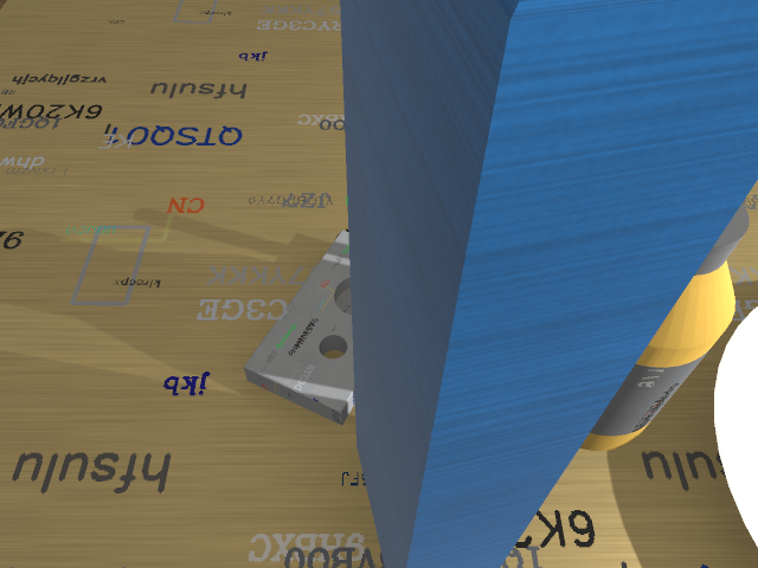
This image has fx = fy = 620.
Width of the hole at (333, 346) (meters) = 0.012
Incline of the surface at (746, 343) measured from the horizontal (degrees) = 41
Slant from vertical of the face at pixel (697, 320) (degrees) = 31
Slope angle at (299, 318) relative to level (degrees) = 0
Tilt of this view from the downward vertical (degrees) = 38
